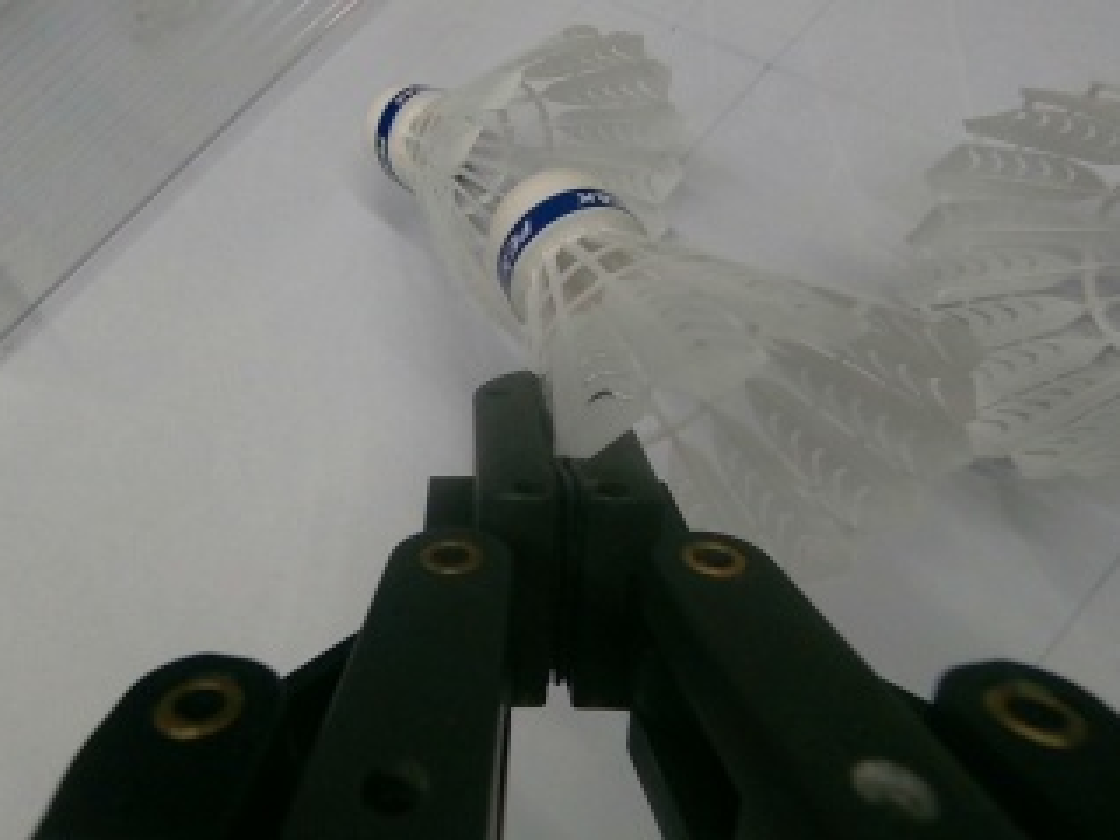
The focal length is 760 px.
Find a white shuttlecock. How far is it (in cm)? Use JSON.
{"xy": [1065, 236], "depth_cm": 15.5}
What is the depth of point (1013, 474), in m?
0.145
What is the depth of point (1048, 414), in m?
0.148
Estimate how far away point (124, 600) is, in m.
0.183
